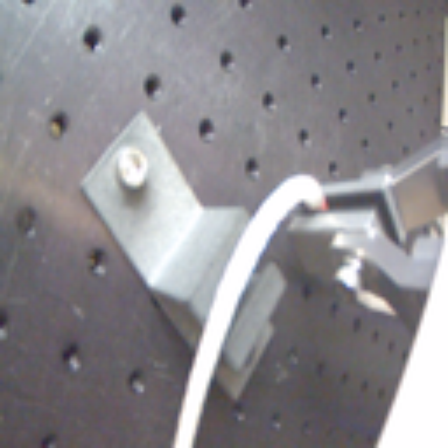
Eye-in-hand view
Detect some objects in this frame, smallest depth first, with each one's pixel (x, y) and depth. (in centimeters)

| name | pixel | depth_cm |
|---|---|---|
| silver screw | [131, 162] | 11.1 |
| metal bracket | [180, 246] | 12.4 |

